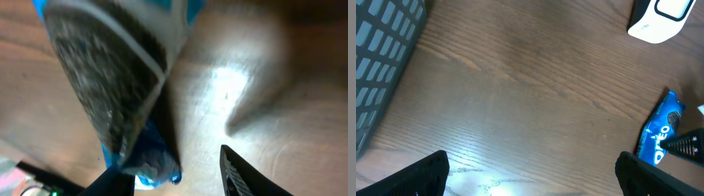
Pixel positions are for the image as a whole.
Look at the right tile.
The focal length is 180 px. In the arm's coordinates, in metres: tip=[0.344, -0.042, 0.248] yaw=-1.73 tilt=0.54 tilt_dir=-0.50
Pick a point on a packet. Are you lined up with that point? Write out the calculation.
Packet: at (660, 130)
Where the gripper would land: (504, 121)
Gap right in the picture ≈ 0.330 m
Gap up in the picture ≈ -0.019 m
Picture right, in the arm's axes = (cos(yaw), sin(yaw)) = (cos(-1.73), sin(-1.73)) = (-0.159, -0.987)
Picture up, in the arm's axes = (-sin(yaw), cos(yaw)) = (0.987, -0.159)
Move = gap right × picture right + gap up × picture up = 0.330 × (-0.159, -0.987) + (-0.019) × (0.987, -0.159) = (-0.071, -0.323) m
New position = tip + move = (0.344, -0.042) + (-0.071, -0.323) = (0.273, -0.365) m
Distance to move = √((-0.071)² + (-0.323)²) = 0.331 m
Lined up (within 0.02 m)? 0.331 ≥ 0.02, so no
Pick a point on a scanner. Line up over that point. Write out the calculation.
Scanner: at (660, 19)
Where the gripper would land: (504, 121)
Gap right in the picture ≈ 0.295 m
Gap up in the picture ≈ 0.203 m
Picture right, in the arm's axes = (cos(yaw), sin(yaw)) = (cos(-1.73), sin(-1.73)) = (-0.159, -0.987)
Picture up, in the arm's axes = (-sin(yaw), cos(yaw)) = (0.987, -0.159)
Move = gap right × picture right + gap up × picture up = 0.295 × (-0.159, -0.987) + 0.203 × (0.987, -0.159) = (0.153, -0.323) m
New position = tip + move = (0.344, -0.042) + (0.153, -0.323) = (0.497, -0.365) m
Distance to move = √(0.153² + (-0.323)²) = 0.357 m
Lined up before the move (within 0.02 m)? 0.357 ≥ 0.02, so no
